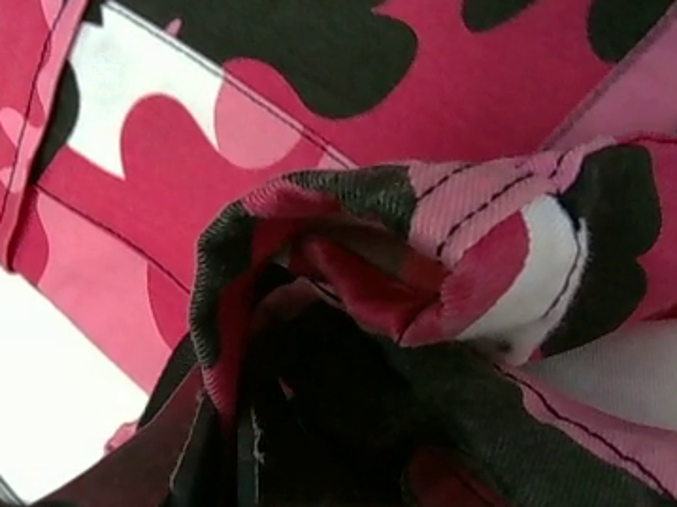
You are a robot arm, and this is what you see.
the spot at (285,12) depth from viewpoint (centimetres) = 18.8
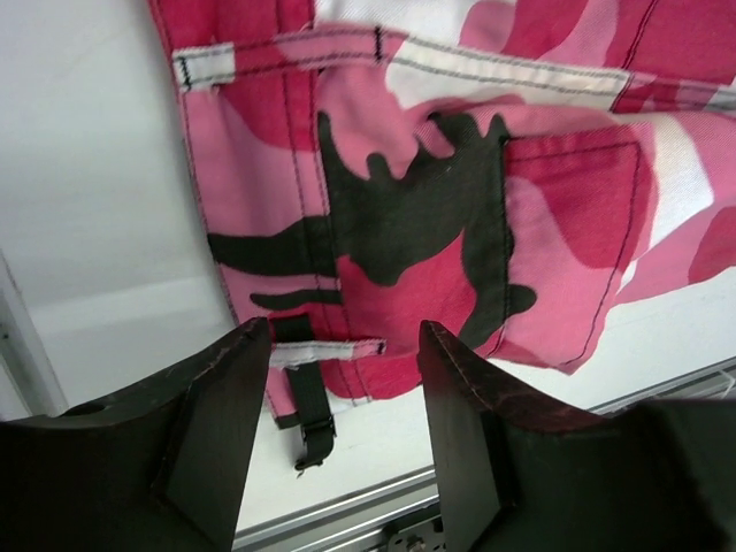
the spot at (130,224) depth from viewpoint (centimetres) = 14.8
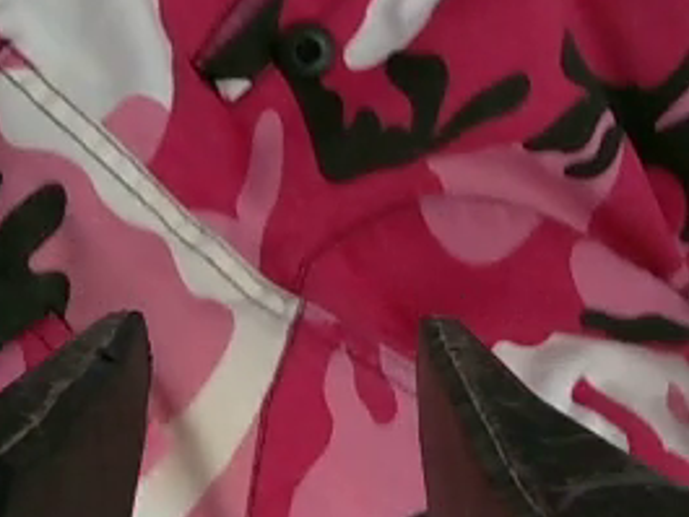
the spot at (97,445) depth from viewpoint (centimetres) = 11.8
